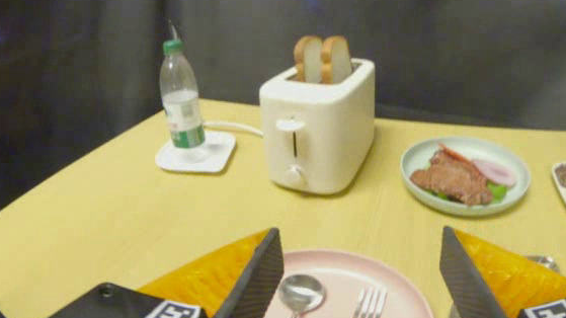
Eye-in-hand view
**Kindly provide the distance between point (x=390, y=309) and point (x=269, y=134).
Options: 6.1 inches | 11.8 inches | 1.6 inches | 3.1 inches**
11.8 inches

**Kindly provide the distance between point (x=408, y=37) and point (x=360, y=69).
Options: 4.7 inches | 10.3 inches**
10.3 inches

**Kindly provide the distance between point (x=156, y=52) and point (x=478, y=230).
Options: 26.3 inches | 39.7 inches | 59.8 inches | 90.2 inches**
39.7 inches

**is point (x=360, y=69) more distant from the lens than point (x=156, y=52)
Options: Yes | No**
No

